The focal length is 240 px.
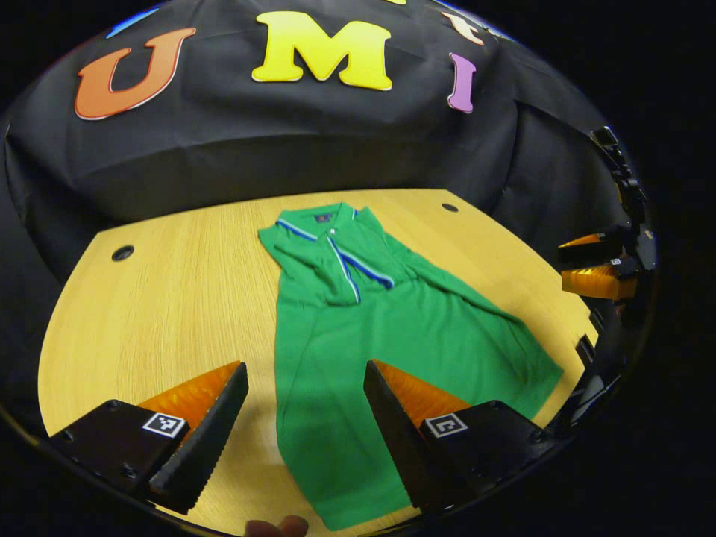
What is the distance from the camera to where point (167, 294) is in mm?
248

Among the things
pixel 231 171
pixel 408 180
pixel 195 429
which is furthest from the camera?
pixel 408 180

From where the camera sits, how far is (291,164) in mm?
497

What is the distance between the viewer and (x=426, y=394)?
0.100 metres

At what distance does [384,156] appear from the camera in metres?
0.591

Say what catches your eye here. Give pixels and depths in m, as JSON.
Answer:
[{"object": "collar", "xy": [315, 220], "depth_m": 0.453}, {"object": "pale wooden desk", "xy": [162, 299], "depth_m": 0.239}]

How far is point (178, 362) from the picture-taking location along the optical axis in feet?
0.591

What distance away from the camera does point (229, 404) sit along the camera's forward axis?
8.7cm

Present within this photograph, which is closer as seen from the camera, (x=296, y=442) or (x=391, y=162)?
(x=296, y=442)

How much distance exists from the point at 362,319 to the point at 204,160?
1.583 ft

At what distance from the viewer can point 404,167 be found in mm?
641

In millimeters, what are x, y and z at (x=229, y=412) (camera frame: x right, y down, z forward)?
(-59, 82, 85)

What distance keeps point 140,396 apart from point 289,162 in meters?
0.570

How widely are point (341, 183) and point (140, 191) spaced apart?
20.08 inches

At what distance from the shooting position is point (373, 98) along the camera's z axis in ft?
1.473

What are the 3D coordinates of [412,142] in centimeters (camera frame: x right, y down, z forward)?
(17.3, -39.9, 58.3)

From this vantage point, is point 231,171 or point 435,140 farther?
point 435,140

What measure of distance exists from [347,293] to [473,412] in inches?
9.00
